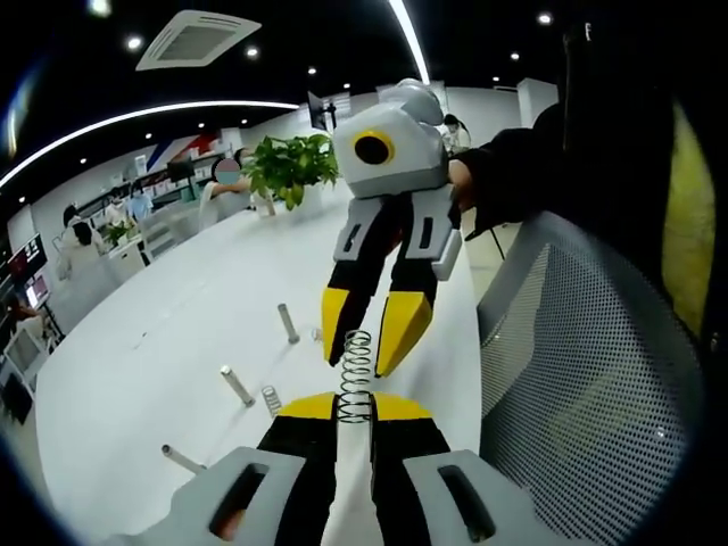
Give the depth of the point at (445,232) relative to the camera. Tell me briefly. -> Roughly 13.9 centimetres from the viewpoint.
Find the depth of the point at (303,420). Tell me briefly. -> Its depth is about 7.7 centimetres.
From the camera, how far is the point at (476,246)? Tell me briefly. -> Roughly 229.7 centimetres.
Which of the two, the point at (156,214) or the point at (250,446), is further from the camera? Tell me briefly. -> The point at (156,214) is the farther one.
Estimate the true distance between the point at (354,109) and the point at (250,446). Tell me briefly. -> I'd say 610.7 centimetres.
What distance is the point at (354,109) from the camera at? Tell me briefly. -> 458.7 centimetres.
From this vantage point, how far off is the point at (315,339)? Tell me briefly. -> The depth is 31.0 centimetres.
